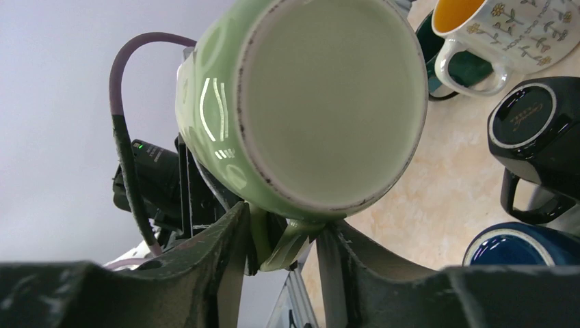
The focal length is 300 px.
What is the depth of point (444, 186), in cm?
40.3
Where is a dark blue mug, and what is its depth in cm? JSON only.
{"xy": [514, 242], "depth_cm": 20.5}
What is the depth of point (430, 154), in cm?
45.0
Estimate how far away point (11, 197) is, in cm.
65.5
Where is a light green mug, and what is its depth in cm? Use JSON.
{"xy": [301, 97], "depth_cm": 9.2}
